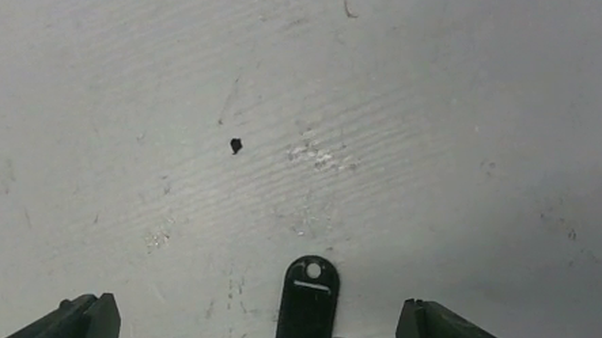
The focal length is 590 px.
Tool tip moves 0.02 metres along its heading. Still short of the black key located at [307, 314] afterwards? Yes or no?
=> yes
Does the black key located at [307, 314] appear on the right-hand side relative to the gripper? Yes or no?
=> yes
